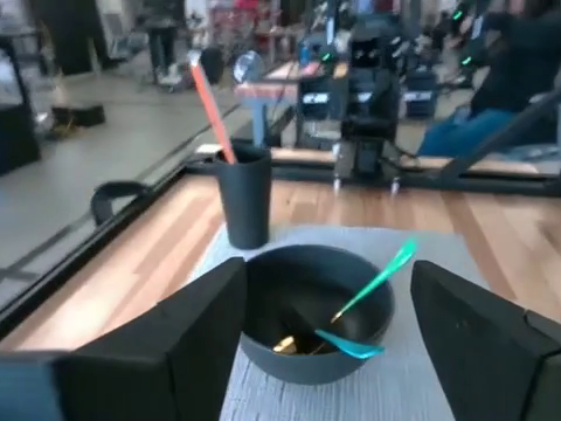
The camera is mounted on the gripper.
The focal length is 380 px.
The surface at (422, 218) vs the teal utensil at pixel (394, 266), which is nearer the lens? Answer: The teal utensil at pixel (394, 266)
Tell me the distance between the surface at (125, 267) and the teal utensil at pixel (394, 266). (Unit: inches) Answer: 13.9 inches
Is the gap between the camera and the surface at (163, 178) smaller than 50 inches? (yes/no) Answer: Yes
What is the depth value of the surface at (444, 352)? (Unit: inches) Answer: 3.4 inches
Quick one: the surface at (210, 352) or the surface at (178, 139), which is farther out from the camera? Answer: The surface at (178, 139)
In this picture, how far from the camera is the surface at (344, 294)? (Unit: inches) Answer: 15.3 inches
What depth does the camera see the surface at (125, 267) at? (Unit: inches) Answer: 20.1 inches
